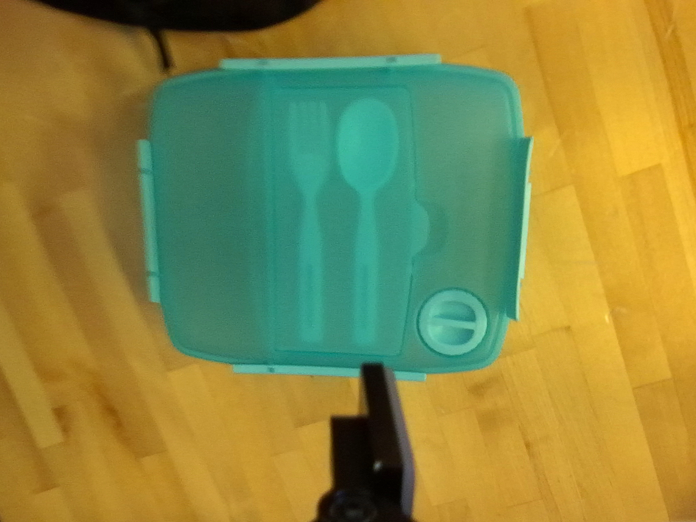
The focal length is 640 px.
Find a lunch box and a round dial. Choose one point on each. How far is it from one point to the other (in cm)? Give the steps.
Lunch box: at (221, 220), depth: about 41.4 cm
Round dial: at (452, 321), depth: about 39.9 cm
Difference in the image plane: about 16.0 cm
Depth difference = 41.4 - 39.9 = 1.5 cm
Distance = sqrt(difference in the image plane^2 + depth difference^2) = sqrt(16.0^2 + 1.5^2) = 16.1 cm
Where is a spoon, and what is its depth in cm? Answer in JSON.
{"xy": [366, 220], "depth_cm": 39.4}
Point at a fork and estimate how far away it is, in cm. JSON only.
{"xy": [311, 220], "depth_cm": 40.0}
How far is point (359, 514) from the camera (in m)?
0.103
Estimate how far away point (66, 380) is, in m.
0.546
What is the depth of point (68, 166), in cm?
49.6
